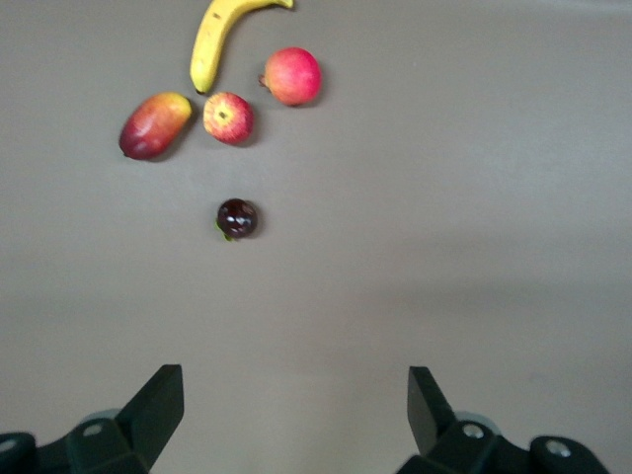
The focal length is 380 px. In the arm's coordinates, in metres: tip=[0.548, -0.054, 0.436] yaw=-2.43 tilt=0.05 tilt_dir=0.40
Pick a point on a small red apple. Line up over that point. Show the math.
Small red apple: at (229, 118)
Where the gripper would land: (326, 260)
Gap right in the picture ~ -0.127 m
Gap up in the picture ~ 0.208 m
Picture right, in the arm's axes = (cos(yaw), sin(yaw)) = (cos(-2.43), sin(-2.43)) = (-0.757, -0.653)
Picture up, in the arm's axes = (-sin(yaw), cos(yaw)) = (0.653, -0.757)
Move = gap right * picture right + gap up * picture up = -0.127 * (-0.757, -0.653) + 0.208 * (0.653, -0.757) = (0.232, -0.075) m
New position = tip + move = (0.548, -0.054) + (0.232, -0.075) = (0.780, -0.129) m
Length of the move = sqrt(0.232**2 + (-0.075)**2) = 0.244 m
Lined up before moving (within 0.02 m)? 0.244 >= 0.02, so no
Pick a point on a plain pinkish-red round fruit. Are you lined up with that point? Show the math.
Plain pinkish-red round fruit: at (292, 71)
Where the gripper would land: (326, 260)
Gap right in the picture ~ -0.037 m
Gap up in the picture ~ 0.263 m
Picture right, in the arm's axes = (cos(yaw), sin(yaw)) = (cos(-2.43), sin(-2.43)) = (-0.757, -0.653)
Picture up, in the arm's axes = (-sin(yaw), cos(yaw)) = (0.653, -0.757)
Move = gap right * picture right + gap up * picture up = -0.037 * (-0.757, -0.653) + 0.263 * (0.653, -0.757) = (0.200, -0.175) m
New position = tip + move = (0.548, -0.054) + (0.200, -0.175) = (0.748, -0.229) m
Length of the move = sqrt(0.200**2 + (-0.175)**2) = 0.266 m
Lined up (within 0.02 m)? 0.266 >= 0.02, so no
